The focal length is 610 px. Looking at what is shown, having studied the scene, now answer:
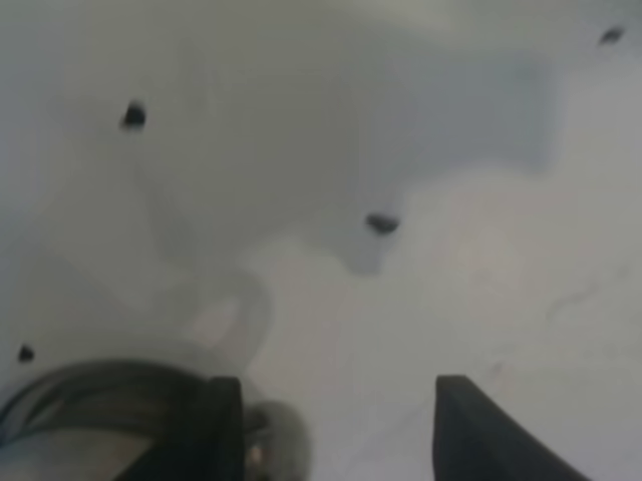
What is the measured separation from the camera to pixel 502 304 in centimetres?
20.3

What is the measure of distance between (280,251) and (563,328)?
98mm

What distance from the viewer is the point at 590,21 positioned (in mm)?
173

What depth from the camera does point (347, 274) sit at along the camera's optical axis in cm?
20.0

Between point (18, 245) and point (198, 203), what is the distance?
0.062 meters

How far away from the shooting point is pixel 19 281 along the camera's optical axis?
0.676 feet

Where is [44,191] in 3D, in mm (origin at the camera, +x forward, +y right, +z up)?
(195, -87, 15)

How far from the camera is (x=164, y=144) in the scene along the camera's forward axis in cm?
18.9

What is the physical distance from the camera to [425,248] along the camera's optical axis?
19.8cm

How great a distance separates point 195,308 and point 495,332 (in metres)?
0.101

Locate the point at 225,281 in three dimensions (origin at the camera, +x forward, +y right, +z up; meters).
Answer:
(0.202, -0.031, -0.014)

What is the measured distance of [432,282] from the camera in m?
0.201

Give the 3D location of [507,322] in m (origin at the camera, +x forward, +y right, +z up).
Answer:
(0.205, 0.063, -0.028)

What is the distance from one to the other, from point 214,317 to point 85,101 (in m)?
0.079

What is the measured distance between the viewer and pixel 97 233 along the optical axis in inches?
7.84

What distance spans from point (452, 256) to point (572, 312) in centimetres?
4.5

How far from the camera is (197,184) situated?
0.193 metres

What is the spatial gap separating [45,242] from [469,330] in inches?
5.63
